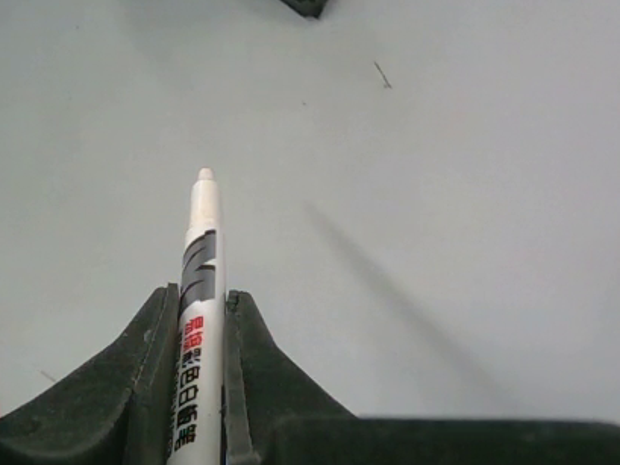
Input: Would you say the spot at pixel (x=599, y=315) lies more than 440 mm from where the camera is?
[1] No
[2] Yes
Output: 1
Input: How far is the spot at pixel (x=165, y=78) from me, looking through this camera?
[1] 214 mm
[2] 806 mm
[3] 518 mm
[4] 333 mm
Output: 1
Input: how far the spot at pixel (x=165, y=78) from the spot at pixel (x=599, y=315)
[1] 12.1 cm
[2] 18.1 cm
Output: 2
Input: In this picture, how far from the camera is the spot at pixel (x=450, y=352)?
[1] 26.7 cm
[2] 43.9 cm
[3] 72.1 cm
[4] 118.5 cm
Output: 1
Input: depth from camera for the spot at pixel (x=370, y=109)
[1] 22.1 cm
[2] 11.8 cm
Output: 1
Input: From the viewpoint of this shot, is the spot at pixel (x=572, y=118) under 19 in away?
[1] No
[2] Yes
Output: 2
